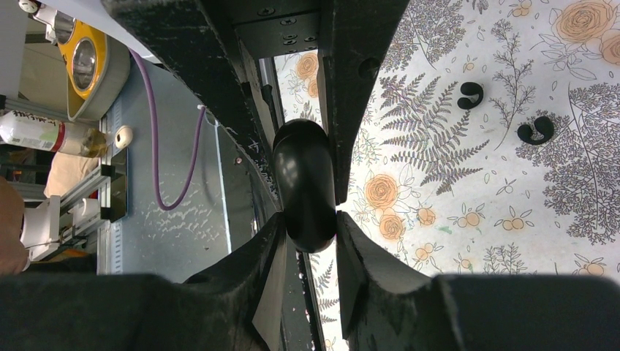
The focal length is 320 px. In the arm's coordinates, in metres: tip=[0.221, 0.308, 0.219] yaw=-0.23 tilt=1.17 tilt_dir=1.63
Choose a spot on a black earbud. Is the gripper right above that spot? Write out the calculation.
Black earbud: pixel (470, 88)
Where the gripper would land: (431, 231)
Gap right in the picture: about 0.052 m
Gap up in the picture: about 0.138 m
Picture right, in the arm's axes = (cos(yaw), sin(yaw)) = (cos(-0.23), sin(-0.23)) = (0.974, -0.228)
Picture up, in the arm's axes = (-sin(yaw), cos(yaw)) = (0.228, 0.974)
Move = gap right * picture right + gap up * picture up = 0.052 * (0.974, -0.228) + 0.138 * (0.228, 0.974) = (0.082, 0.123) m
Target = tip + move = (0.221, 0.308) + (0.082, 0.123) = (0.303, 0.431) m
Distance to move = sqrt(0.082^2 + 0.123^2) = 0.148 m
Lined up (within 0.02 m)? 0.148 >= 0.02, so no
